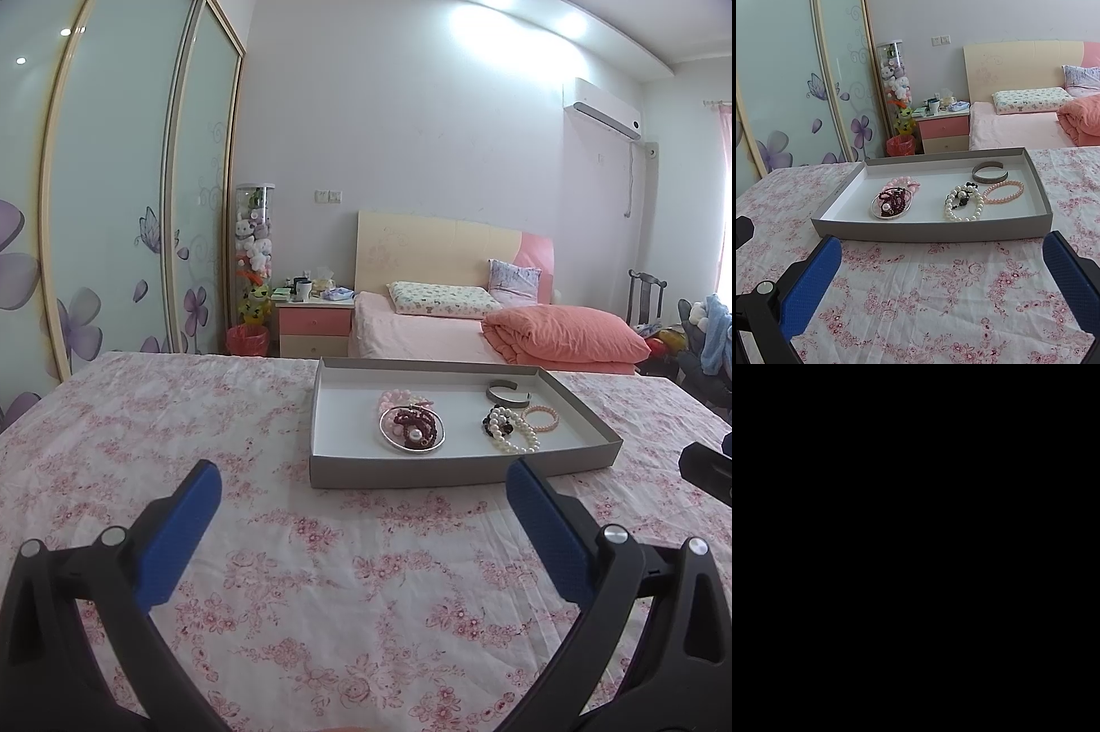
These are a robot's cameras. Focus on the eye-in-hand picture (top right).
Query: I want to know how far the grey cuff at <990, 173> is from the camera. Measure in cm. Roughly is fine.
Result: Around 41 cm.
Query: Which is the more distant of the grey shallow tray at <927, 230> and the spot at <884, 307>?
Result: The grey shallow tray at <927, 230>.
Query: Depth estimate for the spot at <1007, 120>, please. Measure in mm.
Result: Around 1571 mm.
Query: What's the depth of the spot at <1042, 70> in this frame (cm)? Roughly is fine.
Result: Around 182 cm.
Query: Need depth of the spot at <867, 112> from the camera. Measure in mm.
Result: Around 2075 mm.
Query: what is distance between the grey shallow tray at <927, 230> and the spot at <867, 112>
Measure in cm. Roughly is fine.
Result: Around 197 cm.
